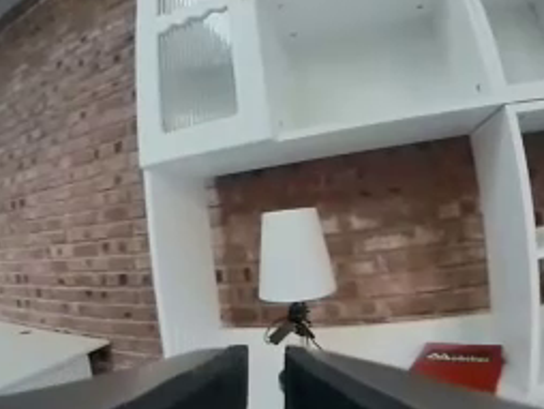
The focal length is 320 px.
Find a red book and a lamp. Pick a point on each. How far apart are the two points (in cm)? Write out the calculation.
Red book: at (459, 362), depth ≈ 53.9 cm
Lamp: at (296, 268), depth ≈ 59.7 cm
Difference across the image ≈ 37.7 cm
Depth difference = 59.7 - 53.9 = 5.8 cm
Straight-line distance = √(difference across the image² + depth difference²) = √(37.7² + 5.8²) = 38.1 cm
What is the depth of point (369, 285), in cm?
81.3
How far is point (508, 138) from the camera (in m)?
0.480
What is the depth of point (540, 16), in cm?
61.9
